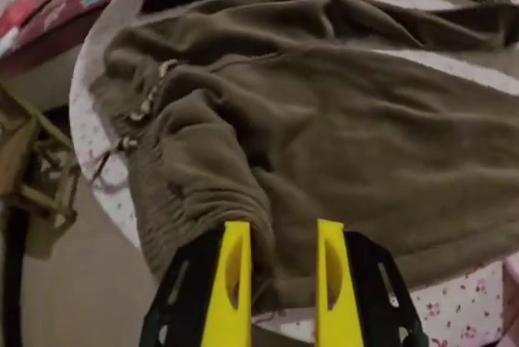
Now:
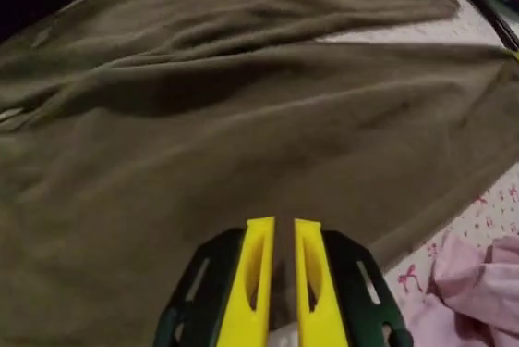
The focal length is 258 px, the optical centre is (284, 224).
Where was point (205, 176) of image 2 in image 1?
[414, 149]
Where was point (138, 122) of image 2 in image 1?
[370, 99]
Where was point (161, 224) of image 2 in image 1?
[383, 171]
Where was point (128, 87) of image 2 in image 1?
[362, 72]
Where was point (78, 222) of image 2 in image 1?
[316, 152]
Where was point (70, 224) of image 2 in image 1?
[309, 151]
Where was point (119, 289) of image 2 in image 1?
[344, 207]
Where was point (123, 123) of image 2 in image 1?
[358, 96]
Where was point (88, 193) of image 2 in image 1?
[328, 134]
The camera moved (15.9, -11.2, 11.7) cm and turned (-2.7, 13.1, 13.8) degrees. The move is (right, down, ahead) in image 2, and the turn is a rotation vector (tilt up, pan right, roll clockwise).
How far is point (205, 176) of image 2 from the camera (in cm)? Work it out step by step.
In image 1: (414, 149)
Lens distortion: too large to triangulate
Depth ~ 25.7 cm
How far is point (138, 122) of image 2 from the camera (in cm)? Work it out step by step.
In image 1: (370, 99)
Lens distortion: too large to triangulate
Depth ~ 24.8 cm
